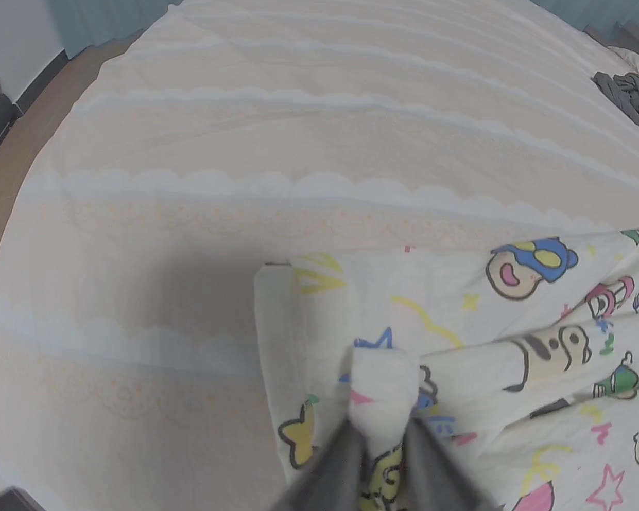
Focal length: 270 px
Operator: What depth does the camera see the spot at pixel <230, 124> at in centimetres?
Robot: 14.5 cm
Operator: What distance is the spot at pixel <302, 383> from the camera at in centimetres?
Robot: 7.7 cm
Operator: Work out how far the spot at pixel <384, 162> is from the camera's viewpoint. [centimetres]
Robot: 12.9 cm
